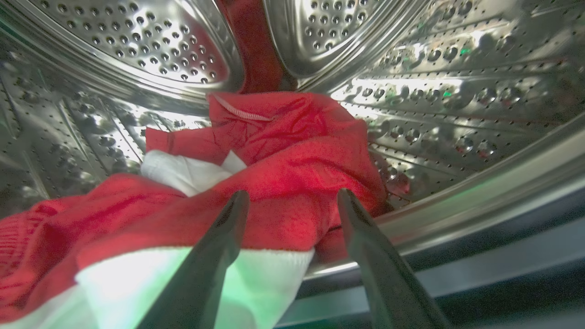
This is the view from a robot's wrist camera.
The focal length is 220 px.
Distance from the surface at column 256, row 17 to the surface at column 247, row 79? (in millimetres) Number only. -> 83
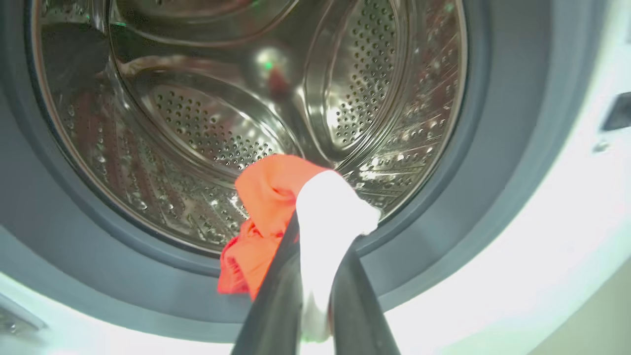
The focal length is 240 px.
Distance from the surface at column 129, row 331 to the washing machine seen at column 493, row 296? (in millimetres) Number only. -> 336
